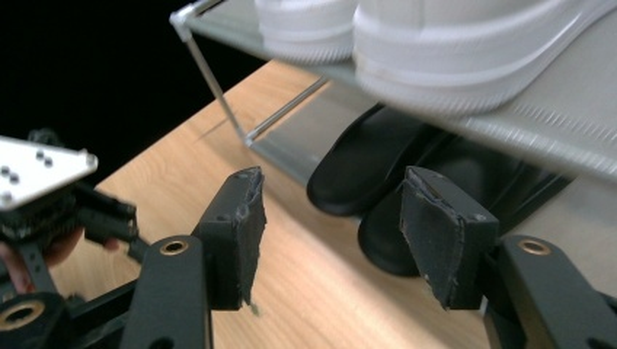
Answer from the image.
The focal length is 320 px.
Question: distance camera the black shoes near (384, 224)
Answer: ~29.9 cm

Question: distance camera the surface at (112, 301)
Answer: ~6.3 cm

Question: distance camera the surface at (25, 109)
Answer: ~73.2 cm

Question: distance camera the surface at (422, 96)
Answer: ~15.2 cm

Question: distance camera the surface at (299, 293)
Answer: ~31.6 cm

Question: distance camera the surface at (536, 95)
Answer: ~14.6 cm

Question: Find the distance between the surface at (421, 44) and the camera.
Answer: ~13.7 cm

